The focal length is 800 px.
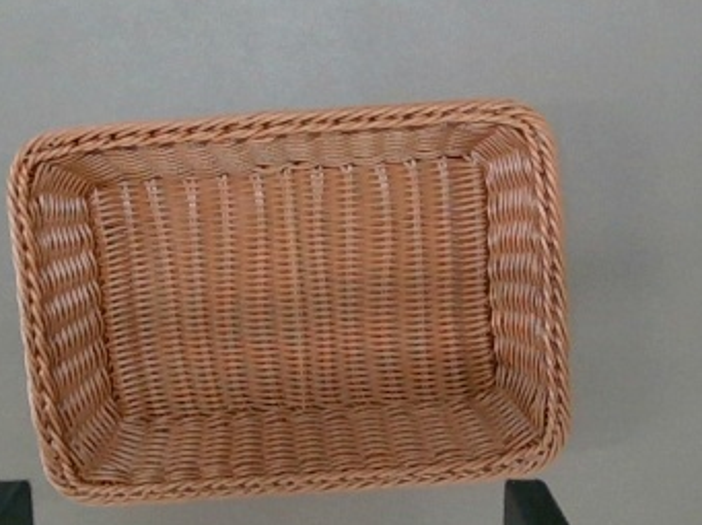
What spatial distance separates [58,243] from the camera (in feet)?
1.695

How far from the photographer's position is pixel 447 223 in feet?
1.824

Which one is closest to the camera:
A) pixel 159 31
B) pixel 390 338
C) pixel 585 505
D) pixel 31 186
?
pixel 31 186

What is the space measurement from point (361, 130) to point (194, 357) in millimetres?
203

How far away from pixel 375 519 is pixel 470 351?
0.475 feet

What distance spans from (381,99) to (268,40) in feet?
0.288

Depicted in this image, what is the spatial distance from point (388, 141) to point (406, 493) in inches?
10.16

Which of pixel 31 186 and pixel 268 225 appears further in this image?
pixel 268 225

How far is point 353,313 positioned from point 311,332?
3.2 centimetres

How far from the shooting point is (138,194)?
544 millimetres

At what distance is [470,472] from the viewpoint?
1.708 ft

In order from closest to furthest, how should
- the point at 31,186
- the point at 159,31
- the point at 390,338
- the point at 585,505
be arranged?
the point at 31,186
the point at 159,31
the point at 390,338
the point at 585,505

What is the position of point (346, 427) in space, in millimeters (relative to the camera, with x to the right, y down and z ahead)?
(-3, 112, 558)

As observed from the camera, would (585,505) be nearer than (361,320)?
No

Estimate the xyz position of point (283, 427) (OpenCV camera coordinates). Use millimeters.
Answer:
(-48, 113, 562)

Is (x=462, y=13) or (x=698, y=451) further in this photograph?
(x=698, y=451)

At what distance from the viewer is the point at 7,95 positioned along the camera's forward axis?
53.5cm

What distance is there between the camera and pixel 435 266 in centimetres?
56.1

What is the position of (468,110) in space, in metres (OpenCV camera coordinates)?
(0.072, -0.094, 0.487)

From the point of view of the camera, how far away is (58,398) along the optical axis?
1.690 ft

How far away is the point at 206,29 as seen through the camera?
1.745 feet

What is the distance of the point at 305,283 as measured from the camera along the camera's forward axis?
559 millimetres
